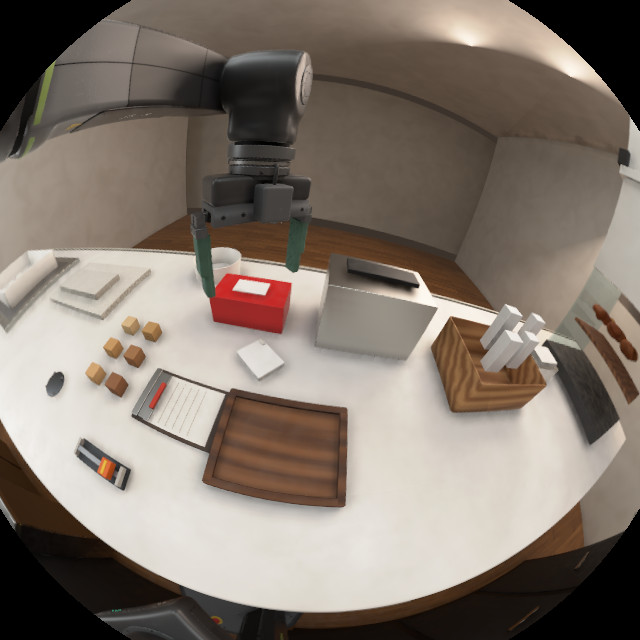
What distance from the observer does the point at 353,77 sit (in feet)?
7.326

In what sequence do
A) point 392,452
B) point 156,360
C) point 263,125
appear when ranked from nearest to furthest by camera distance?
point 263,125
point 392,452
point 156,360

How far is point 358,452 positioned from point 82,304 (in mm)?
984

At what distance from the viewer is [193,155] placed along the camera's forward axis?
12.189 ft

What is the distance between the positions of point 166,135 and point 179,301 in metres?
4.443

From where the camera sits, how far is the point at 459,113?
232.7 cm

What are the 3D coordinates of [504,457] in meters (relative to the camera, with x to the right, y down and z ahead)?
(0.482, 0.359, 0.362)

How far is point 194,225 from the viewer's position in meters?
0.182

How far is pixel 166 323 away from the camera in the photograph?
0.536 m

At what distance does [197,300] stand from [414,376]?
2.224 ft

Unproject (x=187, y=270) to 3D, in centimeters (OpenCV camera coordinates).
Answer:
(-51.6, -19.3, 75.2)

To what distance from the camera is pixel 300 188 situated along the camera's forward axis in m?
0.210

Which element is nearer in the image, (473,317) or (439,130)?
(473,317)

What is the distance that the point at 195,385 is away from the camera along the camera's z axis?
0.418 metres

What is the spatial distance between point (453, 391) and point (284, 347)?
0.448m

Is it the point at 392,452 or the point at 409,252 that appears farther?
the point at 409,252

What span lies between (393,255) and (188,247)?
3.425 metres

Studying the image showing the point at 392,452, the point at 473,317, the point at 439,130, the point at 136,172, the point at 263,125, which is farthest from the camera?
the point at 439,130

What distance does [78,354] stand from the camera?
1.206 feet

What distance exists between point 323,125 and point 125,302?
4892 millimetres

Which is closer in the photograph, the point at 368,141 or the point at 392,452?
the point at 392,452

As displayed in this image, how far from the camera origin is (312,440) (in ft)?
1.211

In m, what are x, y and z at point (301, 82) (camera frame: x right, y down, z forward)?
(-0.016, -0.202, 0.112)
